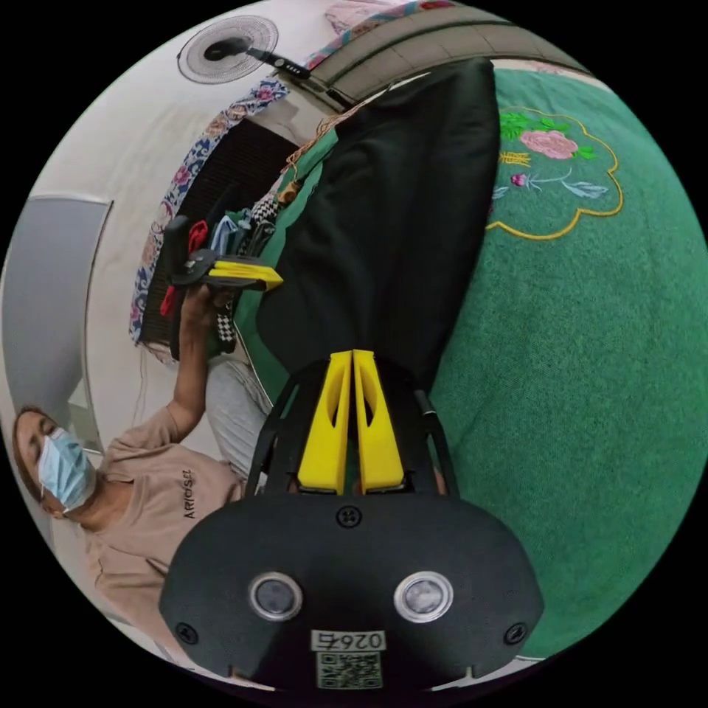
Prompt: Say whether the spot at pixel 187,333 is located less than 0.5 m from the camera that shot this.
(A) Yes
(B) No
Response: (A)

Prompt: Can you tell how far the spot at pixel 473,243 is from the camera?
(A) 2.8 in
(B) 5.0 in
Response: (B)

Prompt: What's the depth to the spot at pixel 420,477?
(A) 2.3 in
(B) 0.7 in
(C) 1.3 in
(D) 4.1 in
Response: (A)

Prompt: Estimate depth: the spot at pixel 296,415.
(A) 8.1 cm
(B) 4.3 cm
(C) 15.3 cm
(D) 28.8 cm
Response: (A)

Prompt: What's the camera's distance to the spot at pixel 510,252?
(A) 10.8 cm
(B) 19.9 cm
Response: (A)

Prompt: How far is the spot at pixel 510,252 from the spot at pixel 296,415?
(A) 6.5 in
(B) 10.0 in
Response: (A)

